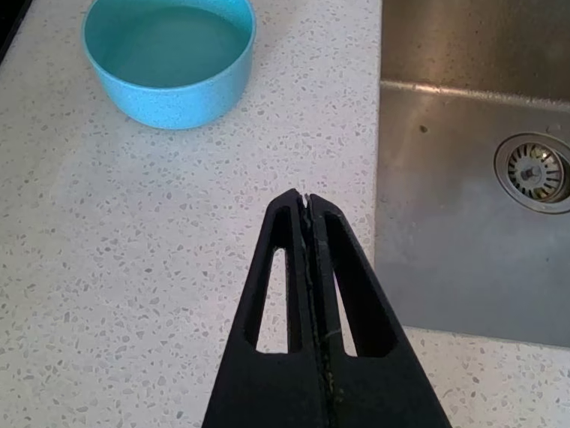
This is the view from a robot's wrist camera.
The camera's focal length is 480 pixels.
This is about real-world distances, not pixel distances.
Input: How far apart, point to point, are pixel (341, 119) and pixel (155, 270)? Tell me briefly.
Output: Going straight from pixel (341, 119) to pixel (155, 270) covers 0.176 m.
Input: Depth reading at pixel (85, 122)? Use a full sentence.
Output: The distance between the camera and pixel (85, 122) comes out to 0.344 m.
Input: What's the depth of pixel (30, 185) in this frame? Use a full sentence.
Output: From the viewpoint of this photo, pixel (30, 185) is 0.315 m away.
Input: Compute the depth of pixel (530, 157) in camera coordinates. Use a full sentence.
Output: From the viewpoint of this photo, pixel (530, 157) is 0.491 m away.
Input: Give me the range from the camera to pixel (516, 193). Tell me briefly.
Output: In camera coordinates, pixel (516, 193) has a depth of 0.469 m.
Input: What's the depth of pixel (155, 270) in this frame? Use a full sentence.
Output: In this image, the depth of pixel (155, 270) is roughly 0.295 m.
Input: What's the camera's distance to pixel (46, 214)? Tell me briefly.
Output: The camera depth at pixel (46, 214) is 0.306 m.
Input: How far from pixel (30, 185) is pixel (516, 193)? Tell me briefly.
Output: distance from pixel (516, 193) to pixel (30, 185) is roughly 0.420 m
